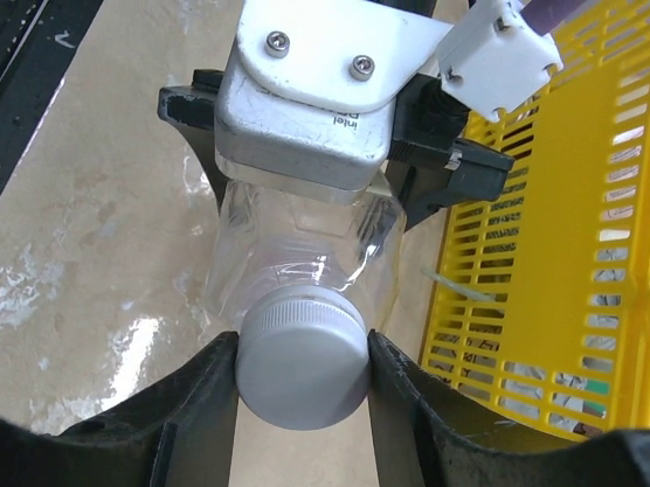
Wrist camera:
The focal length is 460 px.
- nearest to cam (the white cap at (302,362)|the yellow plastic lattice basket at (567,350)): The white cap
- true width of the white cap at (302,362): 3.7 cm
